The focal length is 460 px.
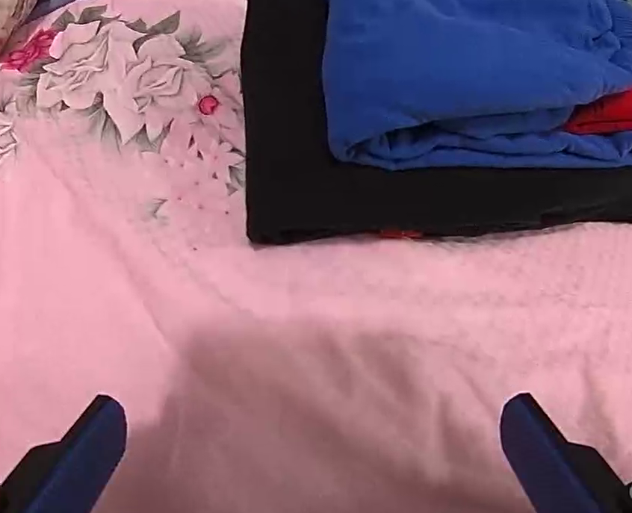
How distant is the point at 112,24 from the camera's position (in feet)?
1.035

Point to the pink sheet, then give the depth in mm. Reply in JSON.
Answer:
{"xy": [237, 352], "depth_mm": 186}

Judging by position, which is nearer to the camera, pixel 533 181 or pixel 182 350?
pixel 182 350

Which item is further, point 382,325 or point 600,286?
point 600,286

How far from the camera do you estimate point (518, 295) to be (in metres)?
0.220

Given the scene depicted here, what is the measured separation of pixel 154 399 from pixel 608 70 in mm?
262

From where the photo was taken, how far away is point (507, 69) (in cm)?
17.6

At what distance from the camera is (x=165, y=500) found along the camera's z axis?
144mm

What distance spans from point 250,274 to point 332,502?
0.353 feet

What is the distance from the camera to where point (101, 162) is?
244mm

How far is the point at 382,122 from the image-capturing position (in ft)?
0.593

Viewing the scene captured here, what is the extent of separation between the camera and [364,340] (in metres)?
0.196

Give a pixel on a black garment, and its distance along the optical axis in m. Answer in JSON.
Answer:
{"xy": [423, 188], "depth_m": 0.207}

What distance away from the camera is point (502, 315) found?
211mm

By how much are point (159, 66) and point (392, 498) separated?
0.959 feet

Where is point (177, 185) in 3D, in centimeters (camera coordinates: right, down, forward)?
(-7.5, -3.9, 24.0)

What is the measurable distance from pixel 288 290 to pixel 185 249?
0.178 ft

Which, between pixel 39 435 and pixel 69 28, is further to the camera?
pixel 69 28

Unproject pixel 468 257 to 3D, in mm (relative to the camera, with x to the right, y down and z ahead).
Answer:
(80, 0, 232)

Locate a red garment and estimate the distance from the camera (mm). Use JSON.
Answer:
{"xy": [624, 114], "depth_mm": 196}
